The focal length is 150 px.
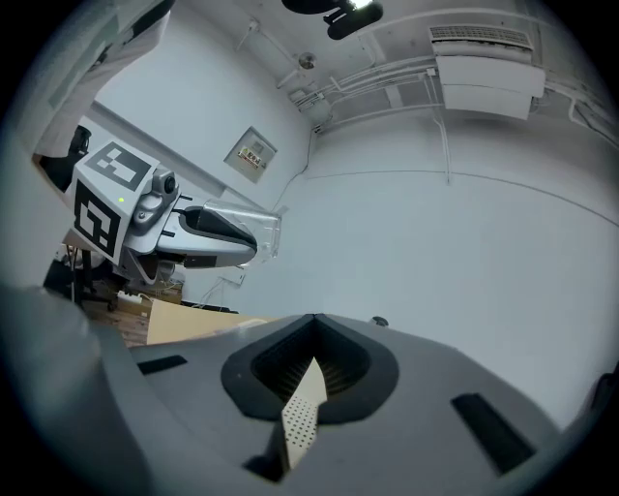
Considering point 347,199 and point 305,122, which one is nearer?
point 347,199

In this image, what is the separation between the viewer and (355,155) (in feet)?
4.535

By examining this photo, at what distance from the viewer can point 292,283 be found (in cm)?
132.3

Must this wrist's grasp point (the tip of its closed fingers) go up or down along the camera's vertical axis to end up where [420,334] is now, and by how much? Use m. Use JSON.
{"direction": "down", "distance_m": 0.451}

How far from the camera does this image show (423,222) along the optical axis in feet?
2.665

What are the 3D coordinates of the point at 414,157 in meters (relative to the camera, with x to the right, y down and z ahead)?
(0.878, -0.729, 0.967)

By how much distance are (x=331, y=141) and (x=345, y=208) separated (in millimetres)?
1177

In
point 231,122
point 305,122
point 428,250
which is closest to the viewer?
point 428,250

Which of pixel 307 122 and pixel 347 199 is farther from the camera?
pixel 307 122

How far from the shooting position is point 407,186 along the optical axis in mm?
945

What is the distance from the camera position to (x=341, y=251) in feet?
3.701

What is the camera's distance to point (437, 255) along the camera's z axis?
2.310 ft

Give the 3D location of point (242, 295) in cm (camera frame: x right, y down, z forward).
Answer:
(-88.1, 67.4, 175.2)

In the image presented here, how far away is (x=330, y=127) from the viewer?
173.1cm

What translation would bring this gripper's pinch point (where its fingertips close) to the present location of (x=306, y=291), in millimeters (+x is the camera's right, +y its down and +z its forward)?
(-24, 343, 1097)

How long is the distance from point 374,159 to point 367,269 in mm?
1042

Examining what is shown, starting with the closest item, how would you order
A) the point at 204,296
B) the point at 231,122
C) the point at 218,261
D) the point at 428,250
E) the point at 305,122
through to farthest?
the point at 218,261, the point at 428,250, the point at 231,122, the point at 204,296, the point at 305,122

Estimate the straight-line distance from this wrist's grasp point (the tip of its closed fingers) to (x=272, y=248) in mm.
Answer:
100

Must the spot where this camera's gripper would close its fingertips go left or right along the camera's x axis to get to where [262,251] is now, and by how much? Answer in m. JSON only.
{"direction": "left", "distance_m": 0.053}

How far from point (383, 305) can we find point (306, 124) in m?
2.354

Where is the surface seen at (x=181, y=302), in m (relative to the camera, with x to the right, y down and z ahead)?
(-1.343, 0.611, 1.178)

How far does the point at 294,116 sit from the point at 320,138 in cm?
50.1

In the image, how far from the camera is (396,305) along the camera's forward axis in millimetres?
767

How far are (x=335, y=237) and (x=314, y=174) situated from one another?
0.941 m

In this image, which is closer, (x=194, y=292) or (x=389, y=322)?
(x=389, y=322)

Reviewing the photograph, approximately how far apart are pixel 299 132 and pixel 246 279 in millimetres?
2130

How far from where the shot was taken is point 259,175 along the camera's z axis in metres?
1.574
